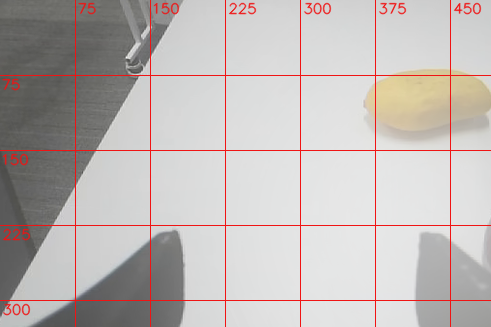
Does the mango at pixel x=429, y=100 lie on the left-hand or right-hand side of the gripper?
Right.
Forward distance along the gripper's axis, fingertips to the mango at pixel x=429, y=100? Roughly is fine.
33 cm.
